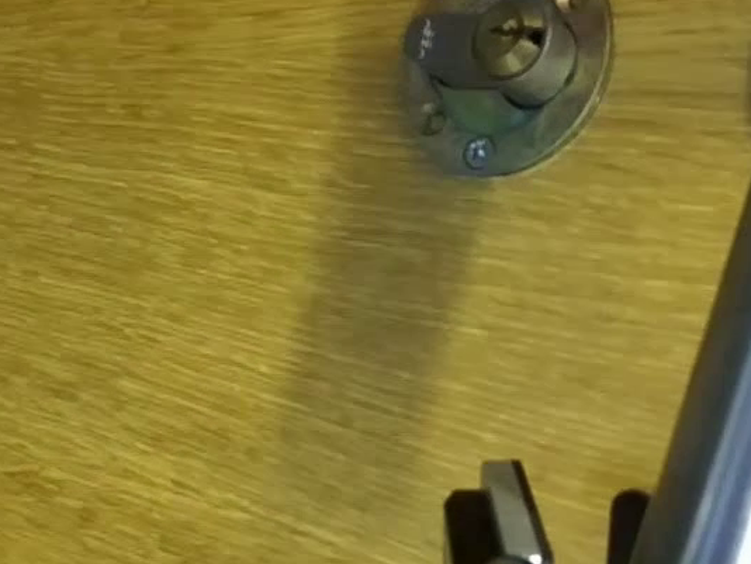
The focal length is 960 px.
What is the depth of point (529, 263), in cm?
20.1
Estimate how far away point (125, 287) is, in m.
0.27
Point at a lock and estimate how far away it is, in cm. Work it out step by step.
Position in the image: (506, 33)
Edges: (405, 60), (609, 60)
Apparent size = 609 − 405 = 204 px
Physical size ≈ 4.1 cm
Depth = focal length × physical size ÷ apparent size = 960 × 4.1 ÷ 204 = 19.3 cm
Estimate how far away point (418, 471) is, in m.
0.21
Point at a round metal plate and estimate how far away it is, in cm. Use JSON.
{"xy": [488, 138], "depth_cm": 20.4}
